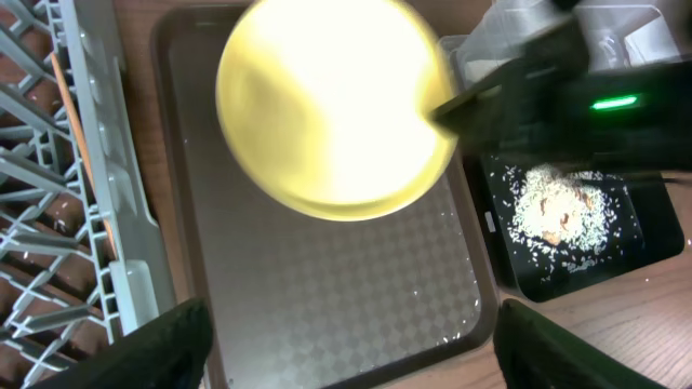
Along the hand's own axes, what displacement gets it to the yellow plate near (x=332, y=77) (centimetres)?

Shift 1.3 cm left, 3.1 cm up and 23.5 cm forward.

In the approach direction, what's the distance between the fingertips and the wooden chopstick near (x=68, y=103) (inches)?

The wooden chopstick near (x=68, y=103) is 8.6 in ahead.

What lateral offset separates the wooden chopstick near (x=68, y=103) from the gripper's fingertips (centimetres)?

23.1 cm left, roughly.

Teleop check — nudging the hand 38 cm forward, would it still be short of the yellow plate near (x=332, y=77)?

nope

